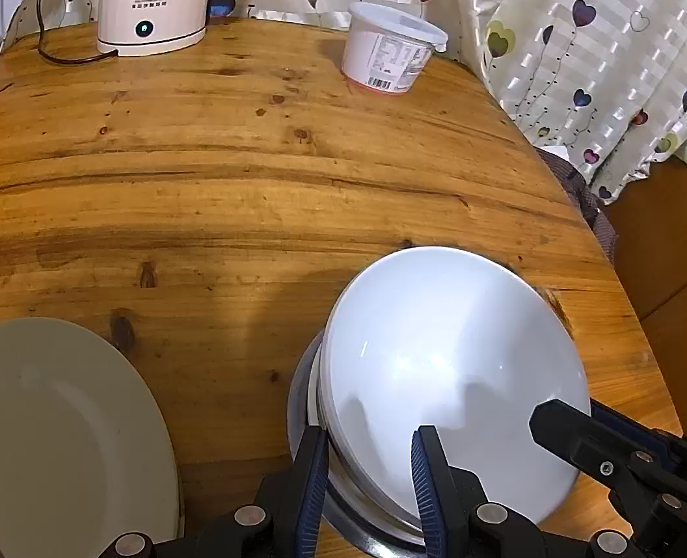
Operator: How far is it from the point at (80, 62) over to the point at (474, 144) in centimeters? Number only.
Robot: 46.9
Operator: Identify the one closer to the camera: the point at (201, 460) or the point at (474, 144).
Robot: point at (201, 460)
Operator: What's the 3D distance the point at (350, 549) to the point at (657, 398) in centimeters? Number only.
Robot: 31.1
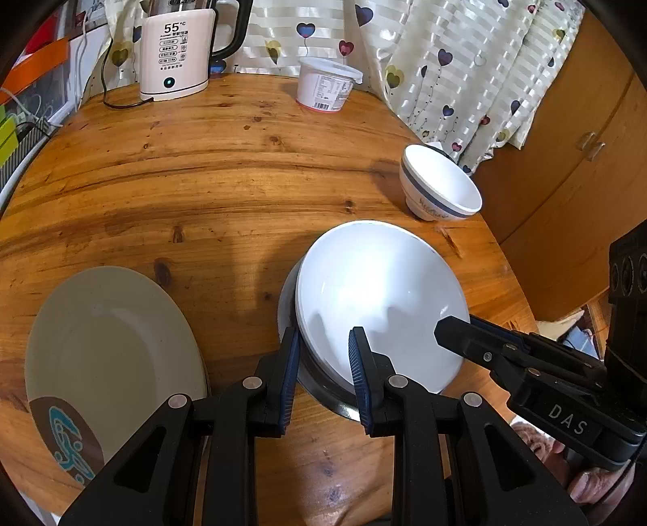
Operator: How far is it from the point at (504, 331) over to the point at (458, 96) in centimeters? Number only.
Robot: 92.8
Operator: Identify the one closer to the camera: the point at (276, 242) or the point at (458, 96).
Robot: point at (276, 242)
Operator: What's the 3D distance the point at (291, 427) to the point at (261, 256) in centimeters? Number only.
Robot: 13.1
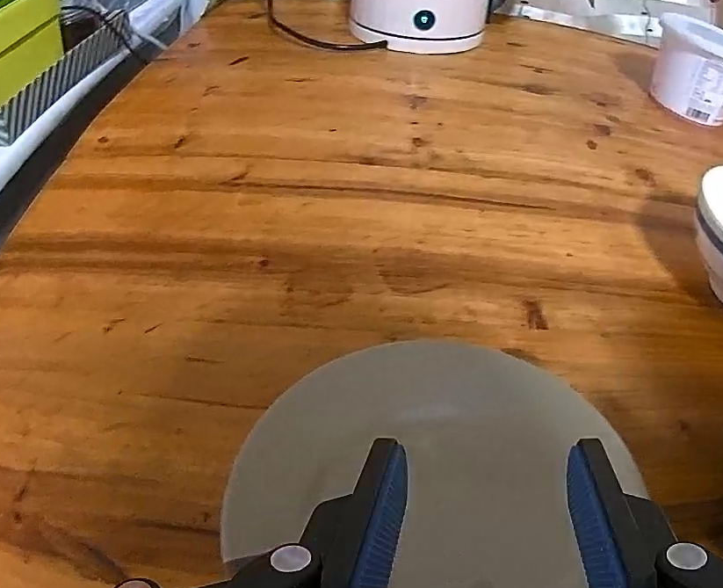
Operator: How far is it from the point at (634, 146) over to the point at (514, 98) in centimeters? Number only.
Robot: 11.3
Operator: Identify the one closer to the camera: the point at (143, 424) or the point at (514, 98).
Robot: point at (143, 424)
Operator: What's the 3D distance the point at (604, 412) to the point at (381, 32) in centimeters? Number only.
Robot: 41.8
